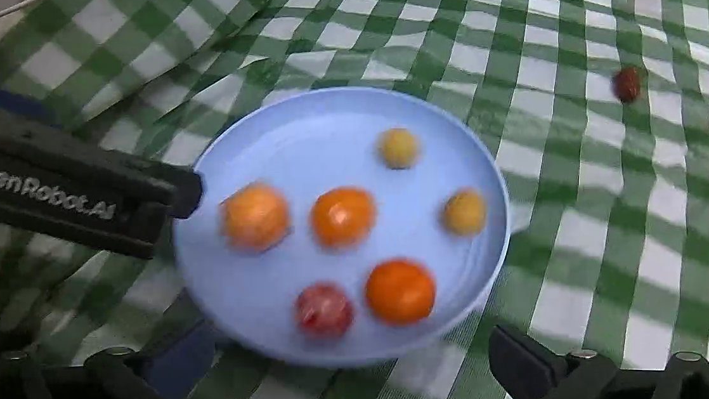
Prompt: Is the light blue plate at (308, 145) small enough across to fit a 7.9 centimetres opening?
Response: Nope

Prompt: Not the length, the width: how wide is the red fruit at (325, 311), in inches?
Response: Looks like 1.2 inches.

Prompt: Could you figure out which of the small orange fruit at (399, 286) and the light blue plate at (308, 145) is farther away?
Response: The farther one is the light blue plate.

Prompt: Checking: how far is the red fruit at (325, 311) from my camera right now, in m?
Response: The depth is 0.238 metres.

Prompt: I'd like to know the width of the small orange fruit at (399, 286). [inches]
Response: Just about 1.4 inches.

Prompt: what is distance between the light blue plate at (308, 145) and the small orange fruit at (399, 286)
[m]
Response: roughly 0.133 metres

